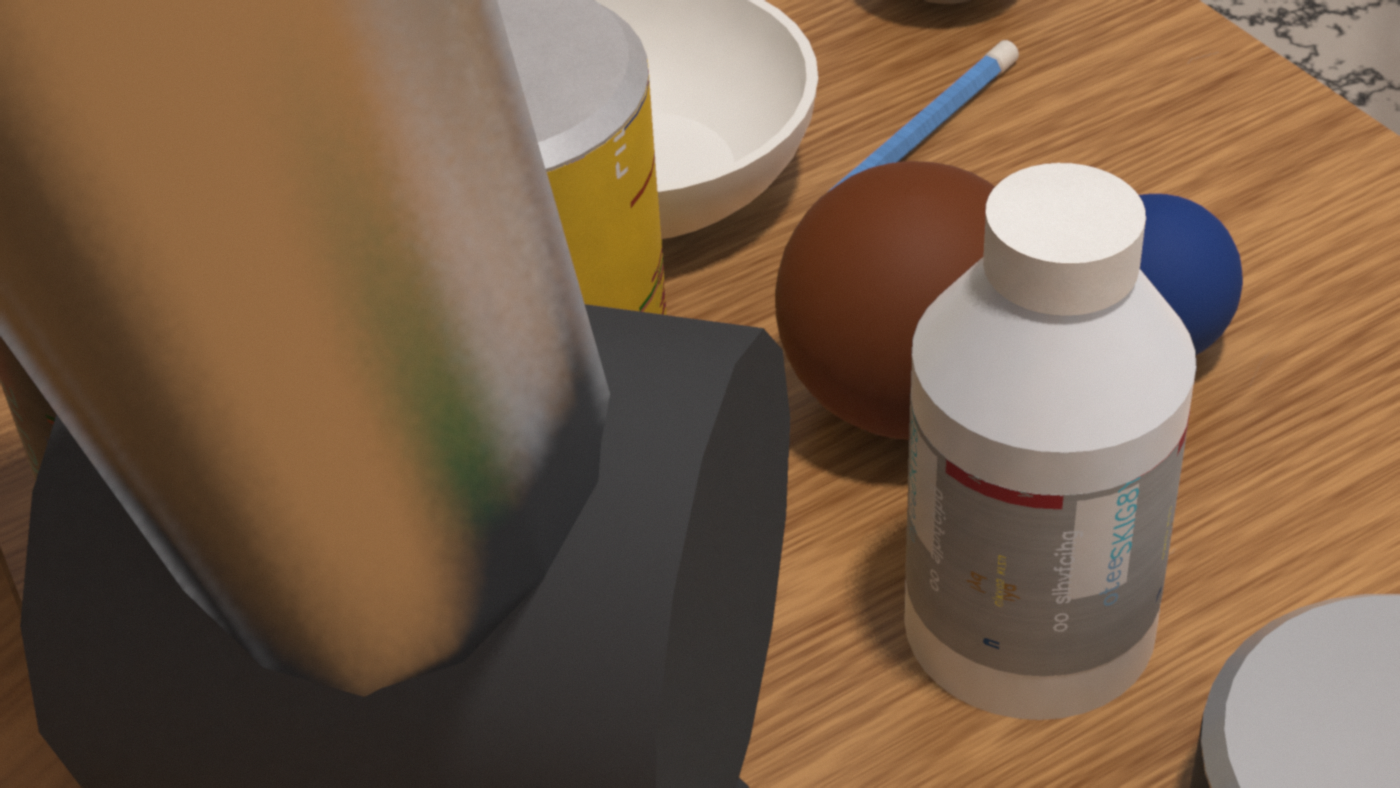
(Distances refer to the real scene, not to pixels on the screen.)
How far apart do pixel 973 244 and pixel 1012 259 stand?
0.291 ft

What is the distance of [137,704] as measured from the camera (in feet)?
1.046

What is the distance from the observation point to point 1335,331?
1.883 feet

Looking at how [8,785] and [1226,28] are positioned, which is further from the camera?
[1226,28]

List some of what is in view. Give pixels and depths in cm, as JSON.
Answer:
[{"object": "bottle", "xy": [1045, 453], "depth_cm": 43.2}]

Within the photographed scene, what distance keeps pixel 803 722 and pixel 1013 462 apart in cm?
8.9

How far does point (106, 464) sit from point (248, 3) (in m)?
0.093

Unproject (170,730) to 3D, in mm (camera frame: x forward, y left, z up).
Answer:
(320, 75, -48)

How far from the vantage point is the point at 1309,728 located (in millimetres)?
441

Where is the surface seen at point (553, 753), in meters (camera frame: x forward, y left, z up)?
(0.304, 0.020, -0.049)

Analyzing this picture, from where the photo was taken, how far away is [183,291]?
221 millimetres

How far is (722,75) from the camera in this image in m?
0.643

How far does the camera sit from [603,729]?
30.0 cm

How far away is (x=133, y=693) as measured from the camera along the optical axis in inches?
12.52

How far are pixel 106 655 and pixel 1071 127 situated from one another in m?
0.392

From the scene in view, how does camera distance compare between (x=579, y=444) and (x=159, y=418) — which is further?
(x=579, y=444)

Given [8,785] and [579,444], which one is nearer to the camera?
[579,444]

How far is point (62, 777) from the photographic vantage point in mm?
379
